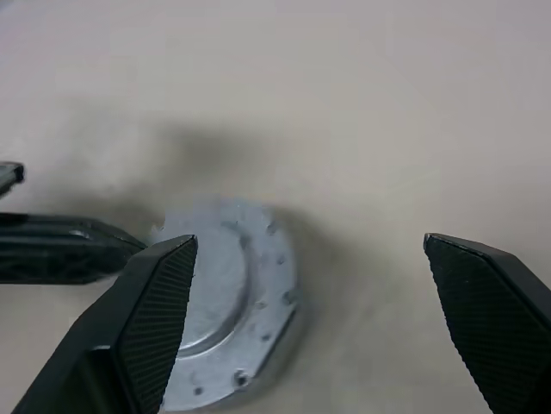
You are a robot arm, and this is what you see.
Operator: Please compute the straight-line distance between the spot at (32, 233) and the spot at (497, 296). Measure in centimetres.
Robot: 17.4 centimetres
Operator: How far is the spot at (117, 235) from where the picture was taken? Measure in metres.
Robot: 0.160 metres
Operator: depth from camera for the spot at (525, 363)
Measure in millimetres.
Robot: 61 millimetres
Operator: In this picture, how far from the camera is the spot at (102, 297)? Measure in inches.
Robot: 2.6 inches
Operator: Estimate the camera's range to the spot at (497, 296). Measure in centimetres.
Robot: 6.9 centimetres
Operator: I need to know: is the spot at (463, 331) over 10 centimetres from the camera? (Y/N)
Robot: N
